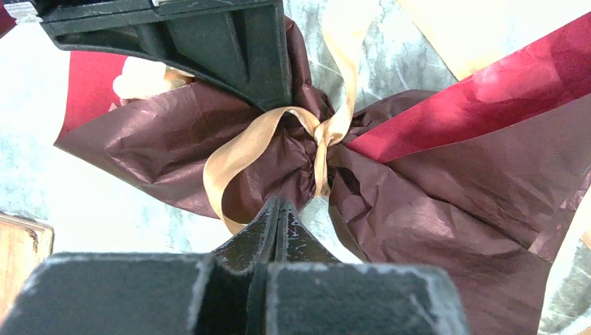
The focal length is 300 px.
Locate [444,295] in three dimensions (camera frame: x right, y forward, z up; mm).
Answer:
(16, 32, -13)

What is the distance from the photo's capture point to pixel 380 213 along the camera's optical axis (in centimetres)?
14.1

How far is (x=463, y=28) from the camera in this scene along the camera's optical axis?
0.183m

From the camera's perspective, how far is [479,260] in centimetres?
12.8

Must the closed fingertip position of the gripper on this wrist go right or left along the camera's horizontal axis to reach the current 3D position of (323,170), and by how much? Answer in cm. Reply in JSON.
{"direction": "right", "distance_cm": 2.2}

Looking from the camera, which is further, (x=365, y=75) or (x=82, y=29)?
(x=365, y=75)

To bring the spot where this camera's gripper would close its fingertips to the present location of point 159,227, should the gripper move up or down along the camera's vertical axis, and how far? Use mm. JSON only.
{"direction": "down", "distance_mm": 25}

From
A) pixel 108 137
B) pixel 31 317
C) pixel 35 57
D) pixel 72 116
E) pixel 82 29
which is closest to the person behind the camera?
pixel 31 317

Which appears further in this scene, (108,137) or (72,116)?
(72,116)

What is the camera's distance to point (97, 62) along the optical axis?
21.8 centimetres

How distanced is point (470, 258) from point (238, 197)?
114mm

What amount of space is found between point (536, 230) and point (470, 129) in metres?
0.050

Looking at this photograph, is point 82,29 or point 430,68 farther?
point 430,68

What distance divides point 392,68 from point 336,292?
18.6 cm

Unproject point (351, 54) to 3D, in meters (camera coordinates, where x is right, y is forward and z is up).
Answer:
(0.033, 0.175, 0.067)

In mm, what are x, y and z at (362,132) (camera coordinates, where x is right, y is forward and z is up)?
(37, 166, 20)

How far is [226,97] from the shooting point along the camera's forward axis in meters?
0.168

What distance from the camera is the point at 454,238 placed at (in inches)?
5.09

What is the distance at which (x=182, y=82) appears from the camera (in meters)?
0.180

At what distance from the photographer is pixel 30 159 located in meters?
0.235

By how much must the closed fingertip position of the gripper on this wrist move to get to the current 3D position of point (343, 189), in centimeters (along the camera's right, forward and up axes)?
(3.2, 0.8, 0.7)

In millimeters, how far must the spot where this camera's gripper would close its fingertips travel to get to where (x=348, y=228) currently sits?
35

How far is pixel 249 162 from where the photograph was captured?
156 mm

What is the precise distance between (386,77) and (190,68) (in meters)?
0.119

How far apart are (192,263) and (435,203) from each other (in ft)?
0.413

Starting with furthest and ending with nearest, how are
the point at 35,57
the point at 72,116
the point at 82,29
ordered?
the point at 35,57, the point at 72,116, the point at 82,29

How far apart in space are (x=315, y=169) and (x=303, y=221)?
0.050m
